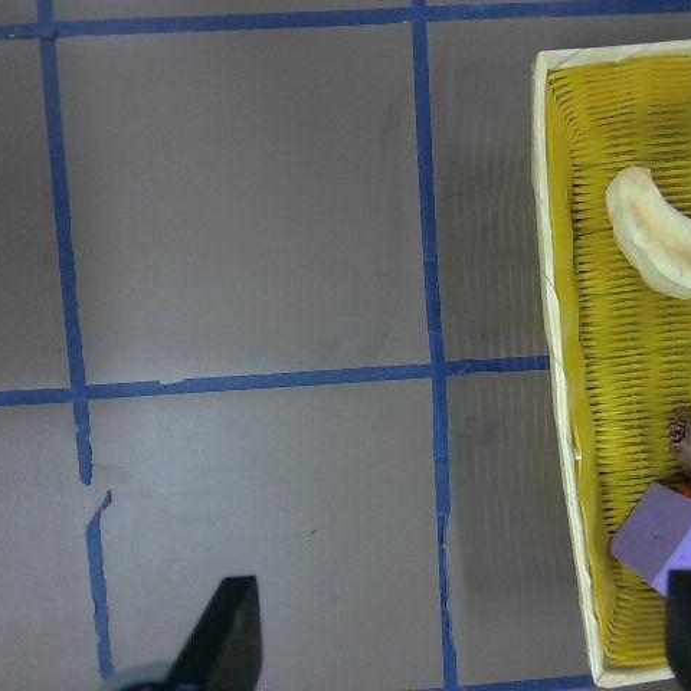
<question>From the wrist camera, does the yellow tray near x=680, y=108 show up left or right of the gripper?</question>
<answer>right</answer>
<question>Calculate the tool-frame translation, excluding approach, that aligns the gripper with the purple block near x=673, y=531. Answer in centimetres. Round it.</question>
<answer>15 to the right, then 8 down</answer>
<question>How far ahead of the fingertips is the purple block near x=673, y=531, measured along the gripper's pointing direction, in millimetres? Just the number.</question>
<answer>248</answer>
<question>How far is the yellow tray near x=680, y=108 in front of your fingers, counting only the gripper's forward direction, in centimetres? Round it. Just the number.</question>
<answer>30</answer>
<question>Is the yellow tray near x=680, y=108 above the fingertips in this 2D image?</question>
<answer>yes</answer>
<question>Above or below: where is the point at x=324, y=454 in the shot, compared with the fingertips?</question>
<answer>above</answer>
